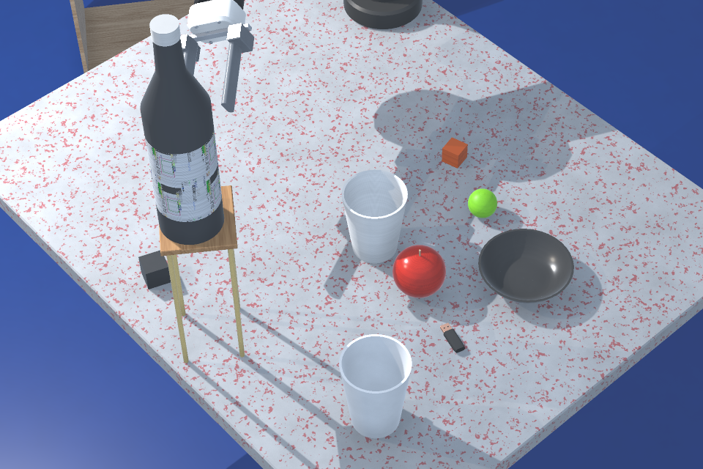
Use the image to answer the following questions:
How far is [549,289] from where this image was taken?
1.984 m

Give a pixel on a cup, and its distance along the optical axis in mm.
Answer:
(374, 202), 2029 mm

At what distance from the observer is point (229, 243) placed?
1.756 m

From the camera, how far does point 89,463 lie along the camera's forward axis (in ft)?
8.451

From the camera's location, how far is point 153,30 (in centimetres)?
154.7

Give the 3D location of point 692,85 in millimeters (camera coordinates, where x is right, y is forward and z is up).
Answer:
(702, 3153, 307)

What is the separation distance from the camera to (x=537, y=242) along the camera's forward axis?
6.637 ft

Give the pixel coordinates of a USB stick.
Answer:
(452, 338)

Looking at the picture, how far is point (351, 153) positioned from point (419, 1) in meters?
0.313

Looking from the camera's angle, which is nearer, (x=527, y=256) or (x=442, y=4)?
(x=527, y=256)

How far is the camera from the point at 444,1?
3336 mm

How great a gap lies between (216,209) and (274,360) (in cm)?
27.0

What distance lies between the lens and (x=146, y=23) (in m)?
3.289

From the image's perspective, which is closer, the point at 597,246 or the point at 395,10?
the point at 597,246

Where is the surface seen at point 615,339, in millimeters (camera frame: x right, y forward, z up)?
(334, 1939, -133)

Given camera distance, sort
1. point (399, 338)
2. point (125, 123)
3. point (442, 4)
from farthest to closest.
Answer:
point (442, 4) > point (125, 123) > point (399, 338)

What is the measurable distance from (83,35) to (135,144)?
105.4 cm

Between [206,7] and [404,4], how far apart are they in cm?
44.8

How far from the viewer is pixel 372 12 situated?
90.69 inches
